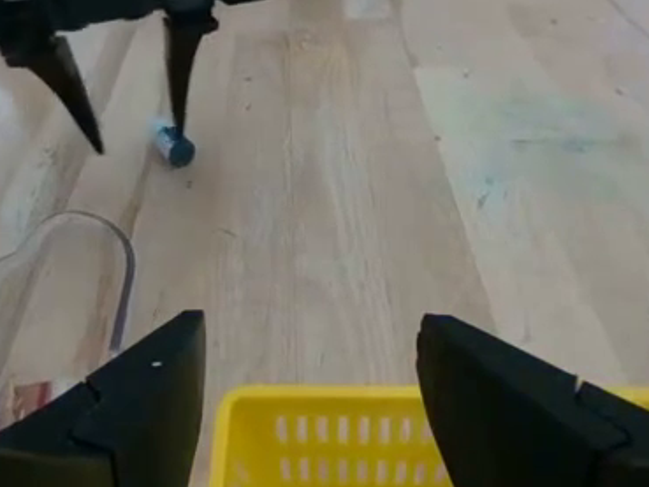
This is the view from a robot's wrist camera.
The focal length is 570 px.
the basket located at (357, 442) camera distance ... 203 millimeters.
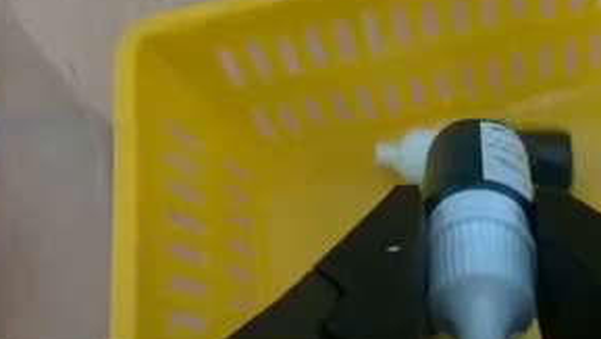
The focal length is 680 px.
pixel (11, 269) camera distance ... 207 millimeters.
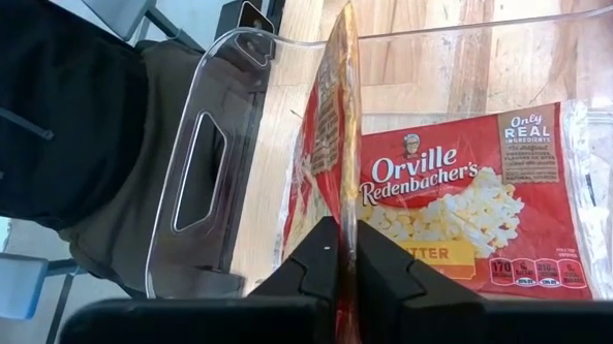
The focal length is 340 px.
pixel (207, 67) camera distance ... 210 millimeters.
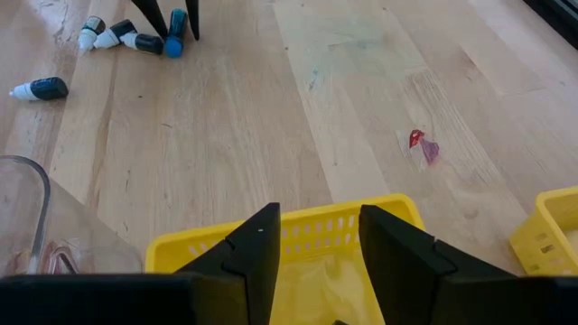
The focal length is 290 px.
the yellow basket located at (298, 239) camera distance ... 189 millimeters.
